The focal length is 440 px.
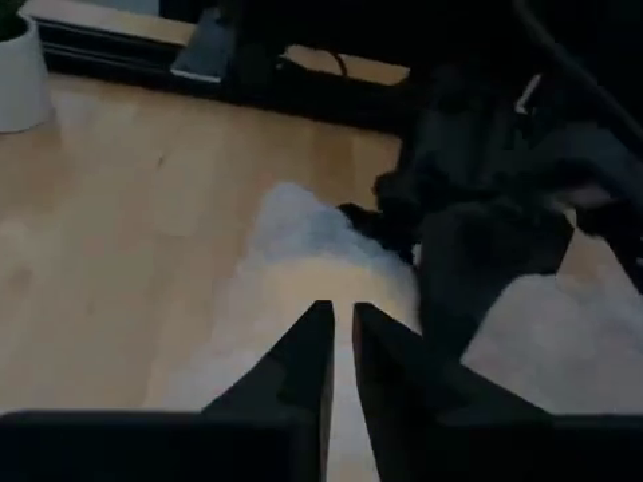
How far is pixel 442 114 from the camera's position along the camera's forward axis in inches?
8.98

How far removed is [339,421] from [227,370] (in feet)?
0.236

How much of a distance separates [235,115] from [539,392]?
1.186 ft

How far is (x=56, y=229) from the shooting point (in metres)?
0.295

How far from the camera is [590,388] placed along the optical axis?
0.303 metres

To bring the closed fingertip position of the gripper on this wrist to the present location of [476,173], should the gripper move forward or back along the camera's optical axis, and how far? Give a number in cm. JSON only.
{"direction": "forward", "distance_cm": 8.9}

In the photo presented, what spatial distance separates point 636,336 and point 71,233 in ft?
1.423

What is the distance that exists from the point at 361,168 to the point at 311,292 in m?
0.171

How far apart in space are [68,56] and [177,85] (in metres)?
0.110

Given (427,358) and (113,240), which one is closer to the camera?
(427,358)

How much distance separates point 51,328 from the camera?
246 mm

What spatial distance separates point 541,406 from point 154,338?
0.821 ft

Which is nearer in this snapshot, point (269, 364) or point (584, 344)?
point (269, 364)

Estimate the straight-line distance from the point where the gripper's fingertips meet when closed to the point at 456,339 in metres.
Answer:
0.091

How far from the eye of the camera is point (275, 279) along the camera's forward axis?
1.009 feet

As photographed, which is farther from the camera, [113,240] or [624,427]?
[113,240]

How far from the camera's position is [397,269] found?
24.4 cm

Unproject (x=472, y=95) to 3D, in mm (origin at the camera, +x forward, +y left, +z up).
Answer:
(228, -78, 75)

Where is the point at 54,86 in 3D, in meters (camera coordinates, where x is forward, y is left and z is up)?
(0.411, 0.262, 0.152)

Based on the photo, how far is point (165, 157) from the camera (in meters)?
0.374

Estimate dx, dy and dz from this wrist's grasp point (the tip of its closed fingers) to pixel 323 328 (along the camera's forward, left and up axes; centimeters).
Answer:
(-2.2, 0.5, 0.2)

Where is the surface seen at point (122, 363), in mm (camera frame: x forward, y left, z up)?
(242, 115, -70)

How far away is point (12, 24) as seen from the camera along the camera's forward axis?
0.324 metres

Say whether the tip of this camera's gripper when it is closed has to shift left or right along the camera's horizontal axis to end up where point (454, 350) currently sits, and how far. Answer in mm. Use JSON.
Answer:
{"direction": "right", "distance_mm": 50}

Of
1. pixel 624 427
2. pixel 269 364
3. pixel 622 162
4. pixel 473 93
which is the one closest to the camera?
pixel 624 427

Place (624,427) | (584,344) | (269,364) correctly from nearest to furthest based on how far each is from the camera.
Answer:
(624,427)
(269,364)
(584,344)

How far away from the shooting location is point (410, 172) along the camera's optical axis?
8.70 inches
